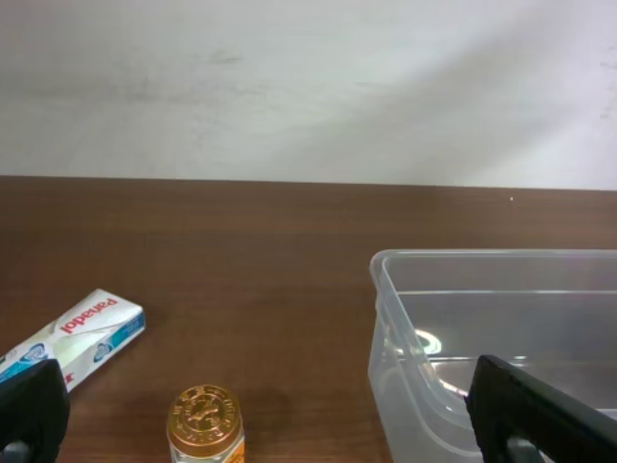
How far is point (549, 363) from where the picture was taken? -> ~34.8 centimetres
What is the distance between point (549, 37) and point (181, 323), measured point to point? -> ~60.2 centimetres
Checking: how far is point (108, 313) from point (197, 172)? -> ~35.3 centimetres
Between point (212, 100) and point (108, 313), which is further from where the shot was taken? -> point (212, 100)
Between point (34, 194) and point (212, 100), what's the distance? -> ~27.9 centimetres
